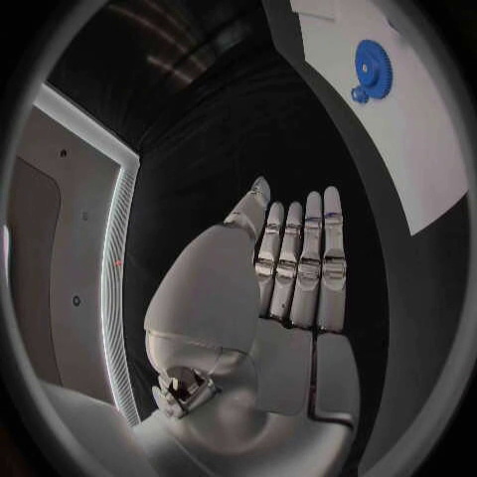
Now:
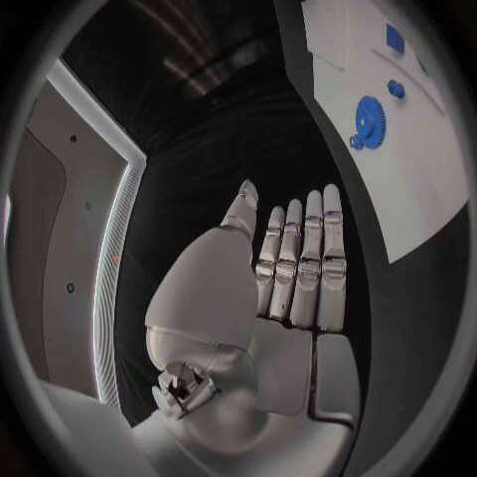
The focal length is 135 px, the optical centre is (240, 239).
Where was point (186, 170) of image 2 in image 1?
[179, 162]
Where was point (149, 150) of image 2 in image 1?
[141, 149]
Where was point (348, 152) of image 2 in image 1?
[351, 110]
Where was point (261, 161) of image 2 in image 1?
[256, 140]
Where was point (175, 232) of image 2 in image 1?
[173, 227]
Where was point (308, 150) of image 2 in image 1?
[305, 123]
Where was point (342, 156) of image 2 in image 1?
[344, 118]
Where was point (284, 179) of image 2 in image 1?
[281, 156]
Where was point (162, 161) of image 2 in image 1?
[155, 157]
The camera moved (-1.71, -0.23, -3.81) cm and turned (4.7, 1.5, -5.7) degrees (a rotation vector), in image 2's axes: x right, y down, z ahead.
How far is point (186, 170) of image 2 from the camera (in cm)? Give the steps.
In image 1: (179, 162)
Lens distortion: too large to triangulate
Depth by eye ≈ 106.9 cm
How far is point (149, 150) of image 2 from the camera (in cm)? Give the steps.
In image 1: (141, 149)
Lens distortion: too large to triangulate
Depth by eye ≈ 150.7 cm
